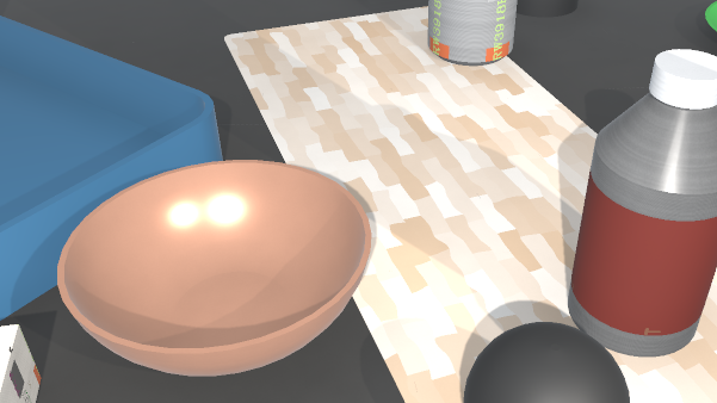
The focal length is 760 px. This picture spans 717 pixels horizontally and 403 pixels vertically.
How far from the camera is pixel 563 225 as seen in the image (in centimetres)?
45.3

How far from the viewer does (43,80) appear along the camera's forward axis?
616 millimetres

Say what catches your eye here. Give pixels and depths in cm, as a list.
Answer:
- bowl (216, 266): 42.8 cm
- bottle (657, 211): 31.7 cm

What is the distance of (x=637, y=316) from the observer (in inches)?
13.84

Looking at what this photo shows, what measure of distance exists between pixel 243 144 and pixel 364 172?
0.302ft

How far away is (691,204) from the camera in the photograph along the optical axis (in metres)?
0.311

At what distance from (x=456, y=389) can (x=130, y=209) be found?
0.641ft

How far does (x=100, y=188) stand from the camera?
42.9cm

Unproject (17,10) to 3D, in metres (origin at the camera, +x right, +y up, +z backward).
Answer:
(-0.320, 0.180, -0.751)

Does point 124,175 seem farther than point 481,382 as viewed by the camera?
Yes

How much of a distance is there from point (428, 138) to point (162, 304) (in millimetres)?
225

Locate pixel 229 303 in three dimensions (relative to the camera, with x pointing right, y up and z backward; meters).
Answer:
(-0.067, -0.053, -0.404)

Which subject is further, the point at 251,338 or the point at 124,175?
the point at 124,175

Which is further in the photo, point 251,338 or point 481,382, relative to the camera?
point 251,338

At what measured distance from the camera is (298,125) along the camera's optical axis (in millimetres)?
560

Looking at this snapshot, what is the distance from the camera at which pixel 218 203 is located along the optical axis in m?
0.437

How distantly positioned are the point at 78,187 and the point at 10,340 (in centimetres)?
10.2

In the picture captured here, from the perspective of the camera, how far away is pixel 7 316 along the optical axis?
1.342ft
